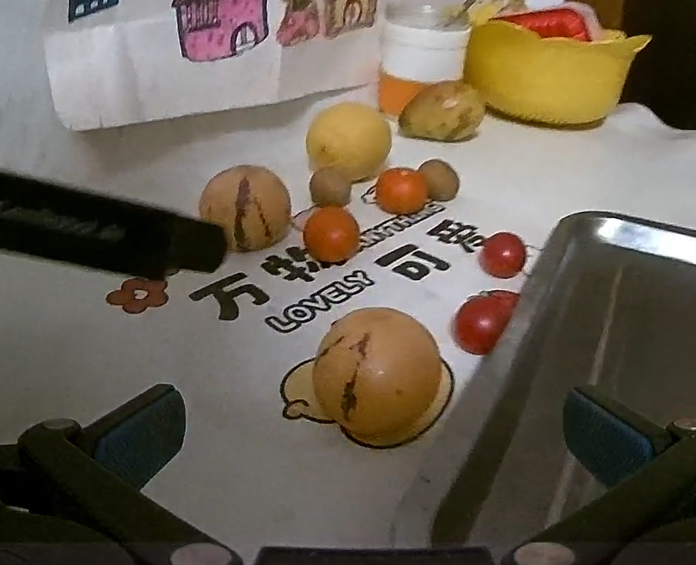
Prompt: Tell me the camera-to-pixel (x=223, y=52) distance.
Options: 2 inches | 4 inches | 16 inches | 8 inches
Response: 16 inches

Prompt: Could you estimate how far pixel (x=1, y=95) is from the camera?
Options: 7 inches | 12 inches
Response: 12 inches

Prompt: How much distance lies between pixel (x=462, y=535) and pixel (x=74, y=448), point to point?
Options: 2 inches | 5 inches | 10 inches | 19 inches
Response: 5 inches

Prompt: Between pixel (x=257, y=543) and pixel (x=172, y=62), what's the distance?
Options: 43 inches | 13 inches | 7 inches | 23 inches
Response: 13 inches

